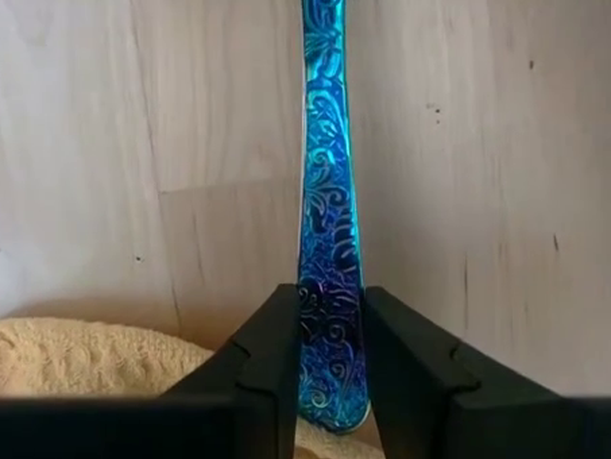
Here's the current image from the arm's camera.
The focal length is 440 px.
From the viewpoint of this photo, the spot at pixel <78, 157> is 12.6 cm away.
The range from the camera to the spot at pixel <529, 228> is 11.6 cm.
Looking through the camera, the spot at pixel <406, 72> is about 11.4 cm away.
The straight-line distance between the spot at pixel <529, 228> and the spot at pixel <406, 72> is 5.2 cm.
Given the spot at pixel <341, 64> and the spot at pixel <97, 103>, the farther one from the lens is the spot at pixel <97, 103>.
